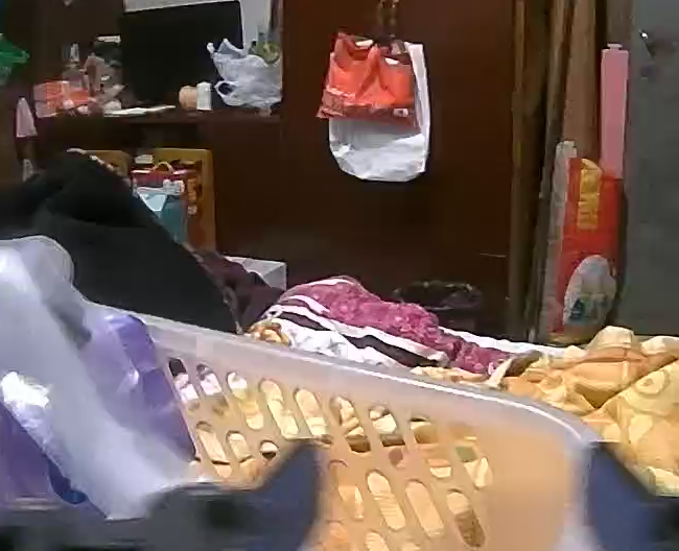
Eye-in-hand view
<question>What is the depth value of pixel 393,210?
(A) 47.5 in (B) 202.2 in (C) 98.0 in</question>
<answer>(C)</answer>
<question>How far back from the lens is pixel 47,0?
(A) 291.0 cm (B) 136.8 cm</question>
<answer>(A)</answer>
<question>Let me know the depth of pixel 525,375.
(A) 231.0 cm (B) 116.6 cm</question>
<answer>(B)</answer>
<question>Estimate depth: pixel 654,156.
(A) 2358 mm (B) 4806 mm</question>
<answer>(A)</answer>
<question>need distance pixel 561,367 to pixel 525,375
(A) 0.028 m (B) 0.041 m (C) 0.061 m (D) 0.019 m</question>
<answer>(C)</answer>
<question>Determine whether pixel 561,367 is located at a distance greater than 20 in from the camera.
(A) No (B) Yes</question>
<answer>(B)</answer>
